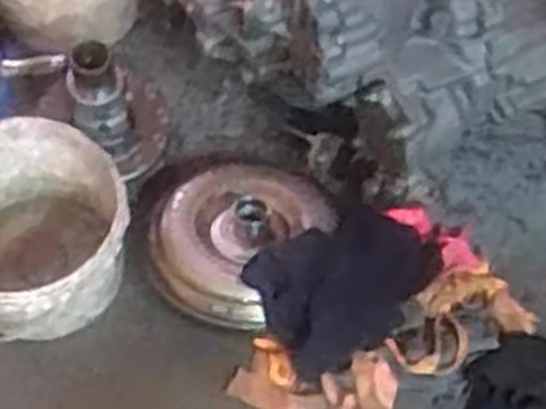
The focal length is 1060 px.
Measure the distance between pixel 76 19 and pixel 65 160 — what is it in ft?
0.703

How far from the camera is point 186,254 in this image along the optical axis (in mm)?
1262

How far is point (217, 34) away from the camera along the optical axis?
123.8 cm

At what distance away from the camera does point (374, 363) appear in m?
1.232

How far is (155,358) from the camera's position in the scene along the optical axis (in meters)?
1.282

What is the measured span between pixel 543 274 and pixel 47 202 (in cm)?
64.1

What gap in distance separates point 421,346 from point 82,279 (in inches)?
15.70

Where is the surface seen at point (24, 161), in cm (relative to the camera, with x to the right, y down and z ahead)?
(-30.9, -5.3, 132.5)

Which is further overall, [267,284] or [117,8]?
[117,8]

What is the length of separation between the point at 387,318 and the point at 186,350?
24.2cm

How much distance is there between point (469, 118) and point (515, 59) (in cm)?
8.5

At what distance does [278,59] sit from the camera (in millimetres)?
1197

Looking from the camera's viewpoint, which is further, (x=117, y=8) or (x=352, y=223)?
(x=117, y=8)

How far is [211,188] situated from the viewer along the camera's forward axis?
1.301m

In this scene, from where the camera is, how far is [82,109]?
129.2 cm

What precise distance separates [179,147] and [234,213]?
219 mm

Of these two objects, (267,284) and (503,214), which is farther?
(503,214)

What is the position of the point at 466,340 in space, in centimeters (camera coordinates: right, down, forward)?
(22.8, 16.0, 125.0)

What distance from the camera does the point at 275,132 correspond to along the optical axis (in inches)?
54.78

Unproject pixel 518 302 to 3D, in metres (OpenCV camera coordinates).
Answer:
(0.302, 0.121, 1.299)

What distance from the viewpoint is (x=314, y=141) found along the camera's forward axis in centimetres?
131.7
